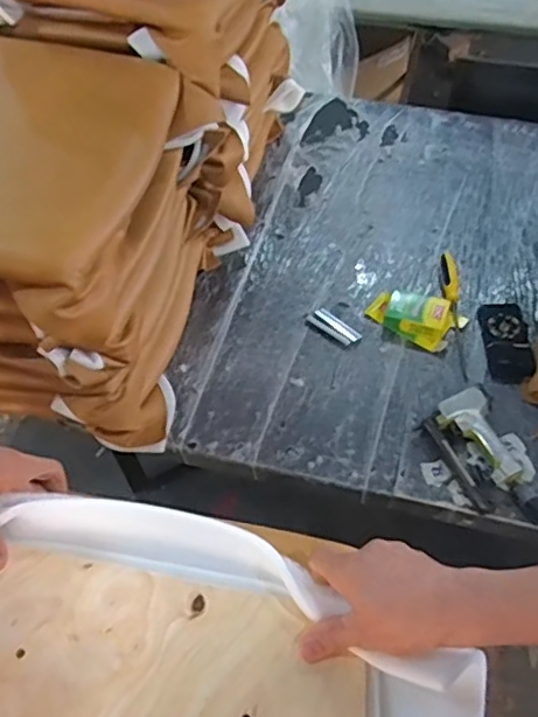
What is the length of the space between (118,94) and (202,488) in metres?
1.187

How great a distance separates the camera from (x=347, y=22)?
86.61 inches

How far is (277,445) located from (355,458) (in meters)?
0.132

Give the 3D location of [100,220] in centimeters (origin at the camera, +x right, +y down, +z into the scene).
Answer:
(-22.2, -18.3, 89.9)

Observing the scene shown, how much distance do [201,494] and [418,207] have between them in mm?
995

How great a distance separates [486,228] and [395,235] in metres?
0.196

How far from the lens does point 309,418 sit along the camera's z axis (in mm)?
1137

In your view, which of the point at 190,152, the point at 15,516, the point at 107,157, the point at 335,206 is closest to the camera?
the point at 15,516

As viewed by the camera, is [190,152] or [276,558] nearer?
[276,558]

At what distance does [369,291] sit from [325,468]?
40.7 cm

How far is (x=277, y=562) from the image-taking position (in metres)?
0.579

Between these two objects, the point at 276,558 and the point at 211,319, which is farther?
the point at 211,319

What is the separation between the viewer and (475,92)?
1711 mm

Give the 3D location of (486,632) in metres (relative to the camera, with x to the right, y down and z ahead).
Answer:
(0.153, 0.193, 0.457)

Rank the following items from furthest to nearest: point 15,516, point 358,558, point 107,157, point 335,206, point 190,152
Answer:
1. point 335,206
2. point 190,152
3. point 107,157
4. point 15,516
5. point 358,558

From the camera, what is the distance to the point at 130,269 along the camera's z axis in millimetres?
973

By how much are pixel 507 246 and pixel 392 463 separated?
569mm

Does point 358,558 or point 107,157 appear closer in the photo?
point 358,558

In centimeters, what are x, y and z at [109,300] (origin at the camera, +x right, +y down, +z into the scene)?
(-21.8, -7.9, 92.6)

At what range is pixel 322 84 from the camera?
2101mm

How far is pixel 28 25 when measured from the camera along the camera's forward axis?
3.744 ft

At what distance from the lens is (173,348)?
1.235 m

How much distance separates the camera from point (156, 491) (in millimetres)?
1895
